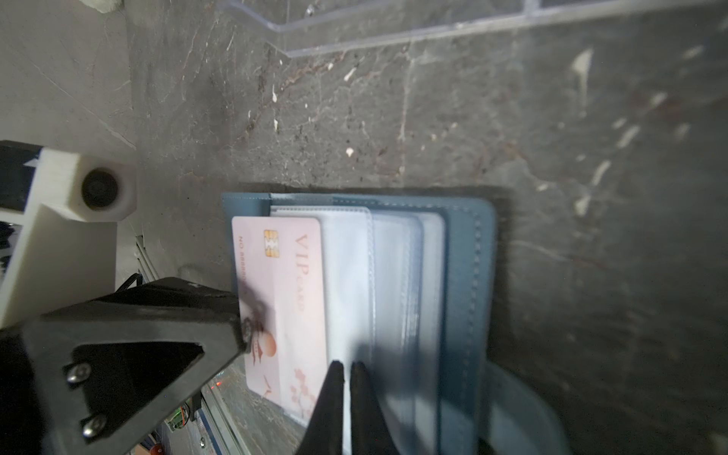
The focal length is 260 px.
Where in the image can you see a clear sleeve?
[350,276]

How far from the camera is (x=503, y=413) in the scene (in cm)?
6.5

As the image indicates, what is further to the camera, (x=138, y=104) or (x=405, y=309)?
(x=138, y=104)

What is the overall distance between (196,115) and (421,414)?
9.62 inches

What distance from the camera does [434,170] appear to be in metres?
0.08

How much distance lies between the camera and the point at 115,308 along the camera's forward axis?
115 millimetres

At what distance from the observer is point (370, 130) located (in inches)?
3.56

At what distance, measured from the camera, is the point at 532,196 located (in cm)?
6.0

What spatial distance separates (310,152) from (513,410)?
10.7 cm

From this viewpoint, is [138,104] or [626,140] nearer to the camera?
[626,140]

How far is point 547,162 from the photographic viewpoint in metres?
0.06

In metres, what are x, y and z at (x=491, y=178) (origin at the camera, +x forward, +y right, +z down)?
(0.065, 0.037, -0.012)

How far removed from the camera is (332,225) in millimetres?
94

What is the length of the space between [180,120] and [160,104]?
0.09m

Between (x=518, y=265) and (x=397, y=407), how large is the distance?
54mm

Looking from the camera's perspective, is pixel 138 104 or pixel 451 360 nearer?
pixel 451 360

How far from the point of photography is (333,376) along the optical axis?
82mm

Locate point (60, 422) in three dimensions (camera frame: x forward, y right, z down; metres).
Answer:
(0.100, -0.114, 0.072)
